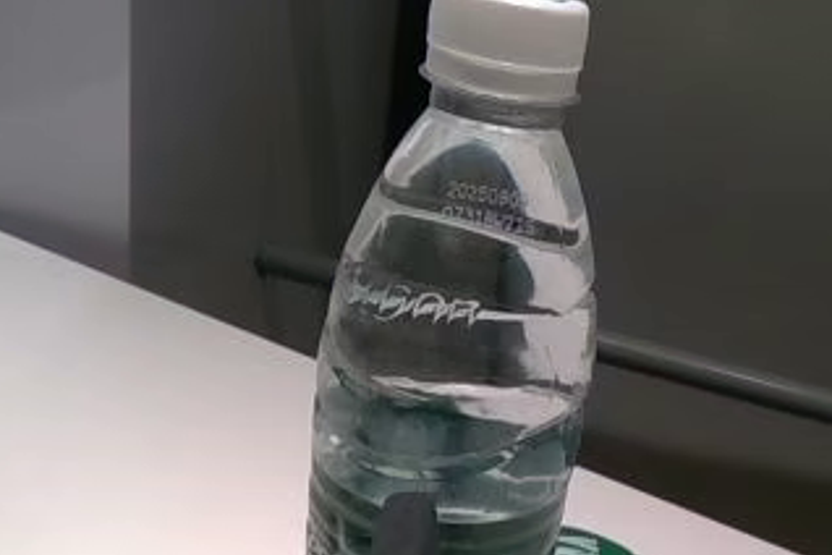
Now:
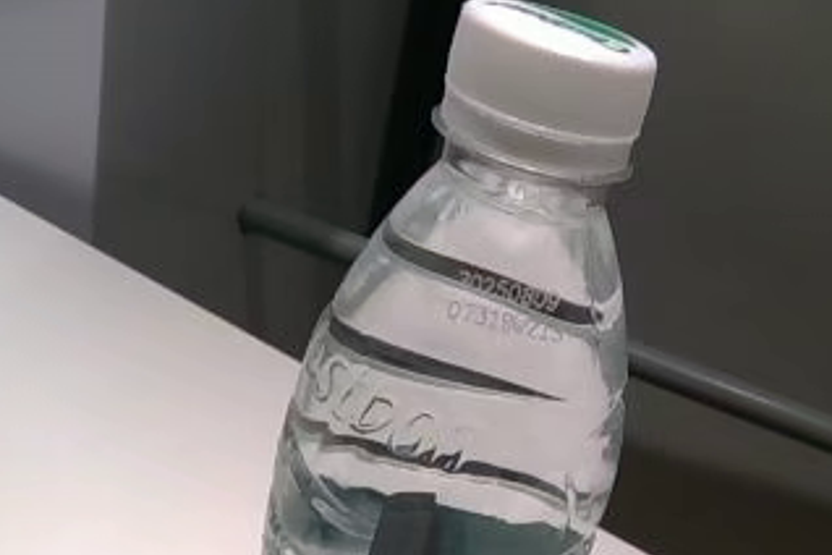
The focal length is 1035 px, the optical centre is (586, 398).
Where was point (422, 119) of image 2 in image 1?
hidden
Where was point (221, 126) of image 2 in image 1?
[234, 177]
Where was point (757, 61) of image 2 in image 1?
[720, 73]
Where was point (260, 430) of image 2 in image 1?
[298, 425]
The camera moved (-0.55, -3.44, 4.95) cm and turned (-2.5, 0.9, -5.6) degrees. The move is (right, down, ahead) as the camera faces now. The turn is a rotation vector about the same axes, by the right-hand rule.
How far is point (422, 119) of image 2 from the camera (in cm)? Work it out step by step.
In image 1: hidden, so can't triangulate
Estimated depth ≈ 87.3 cm
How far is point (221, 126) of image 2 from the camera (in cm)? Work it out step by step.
In image 1: (234, 177)
Lens distortion: small
Without the rotation = (234, 177) rotated by (2.5, -0.9, 5.6) degrees = (238, 93)
Shift in y = 93 − 126 = -33 px
Pixels from centre = 93 − 398 = -305 px
Depth = (focal length × move down − pixels from centre × move ahead) / shift = (1035 × (-3.44) − (-305) × 4.95) / (-33) = (-3560.4 − (-1509.75)) / (-33) = -2050.65 / (-33) = 62.1 cm
